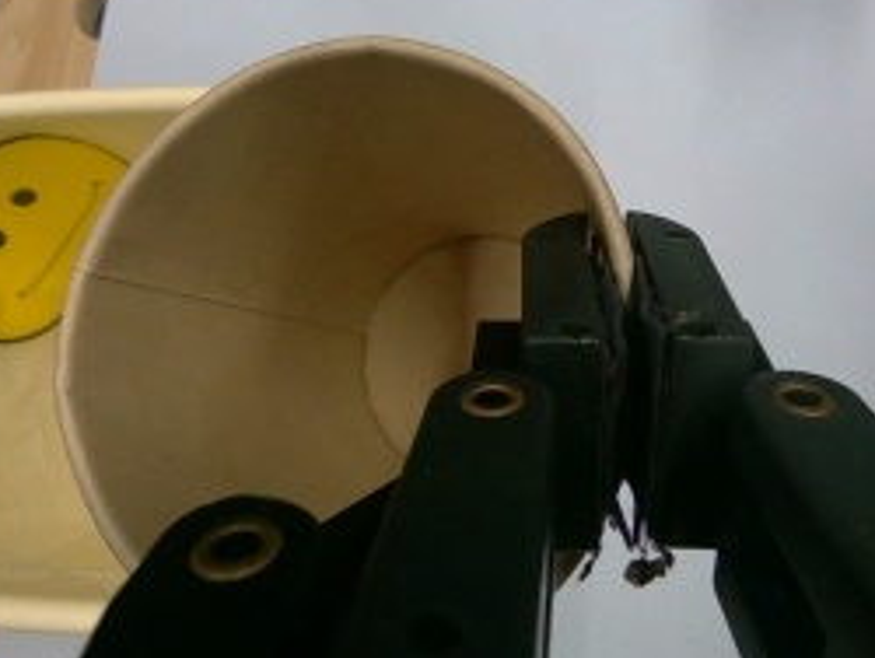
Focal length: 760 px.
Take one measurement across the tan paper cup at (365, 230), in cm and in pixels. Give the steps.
True size ≈ 7.9 cm
Endpoints: (77, 467), (529, 96)
Apparent size = sqrt((529 - 77)^2 + (467 - 96)^2) = 585 px
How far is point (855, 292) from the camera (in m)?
0.33
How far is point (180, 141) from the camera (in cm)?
11.5
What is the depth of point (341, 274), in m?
0.18
